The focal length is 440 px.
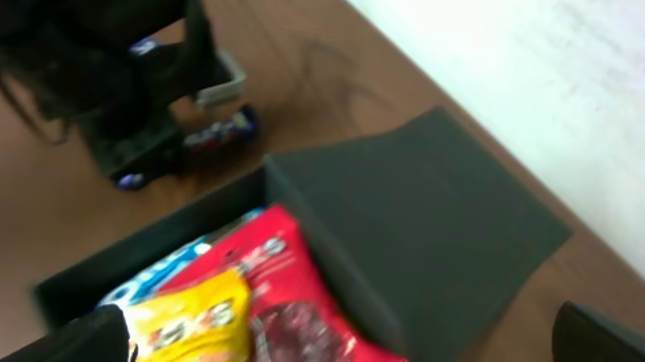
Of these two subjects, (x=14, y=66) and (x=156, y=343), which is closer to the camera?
(x=14, y=66)

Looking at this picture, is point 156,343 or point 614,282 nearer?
point 156,343

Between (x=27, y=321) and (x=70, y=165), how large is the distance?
0.147 m

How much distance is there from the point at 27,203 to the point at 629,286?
0.571 m

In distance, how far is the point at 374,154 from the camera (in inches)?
17.16

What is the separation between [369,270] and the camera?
314 millimetres

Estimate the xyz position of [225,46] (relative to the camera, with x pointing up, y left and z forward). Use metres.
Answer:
(0.163, 0.117, 0.529)

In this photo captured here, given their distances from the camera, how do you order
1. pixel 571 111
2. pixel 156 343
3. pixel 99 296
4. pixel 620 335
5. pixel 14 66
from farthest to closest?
pixel 571 111, pixel 99 296, pixel 156 343, pixel 14 66, pixel 620 335

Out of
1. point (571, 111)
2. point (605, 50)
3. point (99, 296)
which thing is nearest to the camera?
point (99, 296)

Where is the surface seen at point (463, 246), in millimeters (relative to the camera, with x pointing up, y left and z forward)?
(-62, -134, 409)

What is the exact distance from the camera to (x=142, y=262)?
0.333 metres

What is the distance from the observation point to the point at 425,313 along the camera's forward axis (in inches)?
12.10

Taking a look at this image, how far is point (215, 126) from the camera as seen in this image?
42.4 cm

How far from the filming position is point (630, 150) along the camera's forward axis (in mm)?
383

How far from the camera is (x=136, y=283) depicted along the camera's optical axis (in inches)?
12.82

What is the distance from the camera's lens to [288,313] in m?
0.309

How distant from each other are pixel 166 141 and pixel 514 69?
345 millimetres

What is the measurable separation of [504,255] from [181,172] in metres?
0.323

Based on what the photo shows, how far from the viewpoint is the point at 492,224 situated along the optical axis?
432 millimetres

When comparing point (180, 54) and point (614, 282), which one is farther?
point (614, 282)

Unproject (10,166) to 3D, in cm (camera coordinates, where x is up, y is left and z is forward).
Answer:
(1.3, 29.4, 41.4)

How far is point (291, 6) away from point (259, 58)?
0.364 feet

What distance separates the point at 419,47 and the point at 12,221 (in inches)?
18.32
